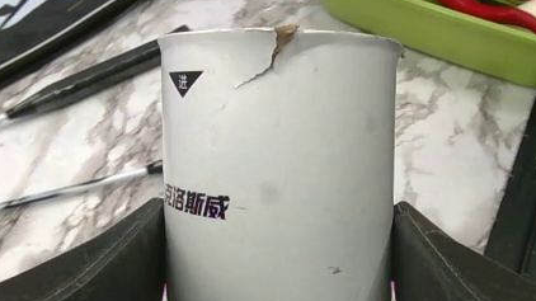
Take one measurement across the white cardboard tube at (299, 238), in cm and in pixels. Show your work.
Real span ≈ 5.6 cm
Edge pixels: (167, 238), (389, 238)
Span in pixels = 389 − 167 = 222 px
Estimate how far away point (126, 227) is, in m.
0.12
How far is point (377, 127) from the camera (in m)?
0.12
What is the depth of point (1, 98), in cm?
52.8
